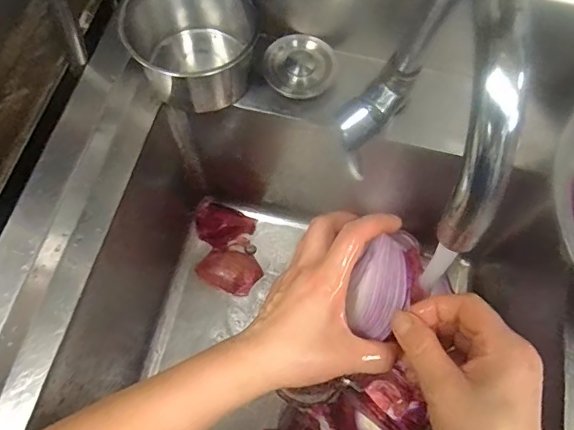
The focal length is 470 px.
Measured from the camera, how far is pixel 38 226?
0.446 meters

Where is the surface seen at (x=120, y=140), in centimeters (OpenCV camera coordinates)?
(-17.0, -7.7, 49.3)

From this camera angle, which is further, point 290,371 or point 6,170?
point 6,170

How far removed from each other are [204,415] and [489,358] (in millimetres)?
177

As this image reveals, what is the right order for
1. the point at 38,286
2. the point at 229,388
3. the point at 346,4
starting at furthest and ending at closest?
the point at 346,4
the point at 38,286
the point at 229,388

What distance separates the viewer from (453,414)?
0.257 metres

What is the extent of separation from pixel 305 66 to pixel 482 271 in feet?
1.323

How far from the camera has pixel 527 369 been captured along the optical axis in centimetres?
24.9

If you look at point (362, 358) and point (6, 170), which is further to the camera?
point (6, 170)

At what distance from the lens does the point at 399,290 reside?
0.315m

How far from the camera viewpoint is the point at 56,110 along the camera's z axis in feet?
1.686

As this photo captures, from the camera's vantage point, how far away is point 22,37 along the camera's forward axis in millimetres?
473

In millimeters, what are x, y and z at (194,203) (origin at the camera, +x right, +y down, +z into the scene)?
(-138, -18, 721)

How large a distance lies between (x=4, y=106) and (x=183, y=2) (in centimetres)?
20.2

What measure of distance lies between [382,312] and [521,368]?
0.323ft

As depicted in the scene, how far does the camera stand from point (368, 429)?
597 millimetres

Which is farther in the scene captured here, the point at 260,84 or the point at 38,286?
the point at 260,84

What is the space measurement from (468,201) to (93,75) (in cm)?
42.8

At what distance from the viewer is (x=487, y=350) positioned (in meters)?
0.260

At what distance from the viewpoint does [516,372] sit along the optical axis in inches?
9.76

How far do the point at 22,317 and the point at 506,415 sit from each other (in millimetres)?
388

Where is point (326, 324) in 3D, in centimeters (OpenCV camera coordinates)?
(2.6, 7.3, 31.4)

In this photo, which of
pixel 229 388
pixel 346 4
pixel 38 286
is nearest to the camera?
pixel 229 388
